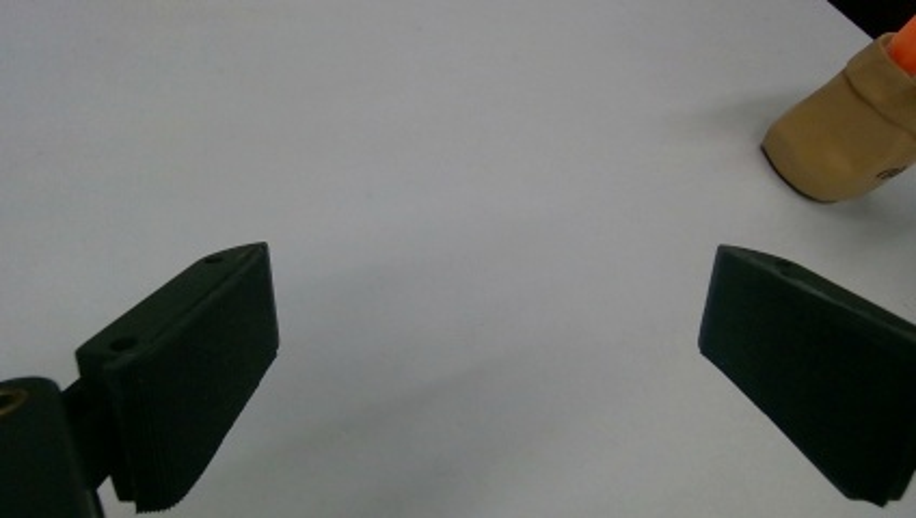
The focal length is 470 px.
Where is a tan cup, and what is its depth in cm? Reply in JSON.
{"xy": [841, 141], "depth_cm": 27.0}
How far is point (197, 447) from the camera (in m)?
0.071
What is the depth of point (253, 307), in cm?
8.6
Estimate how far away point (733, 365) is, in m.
0.091
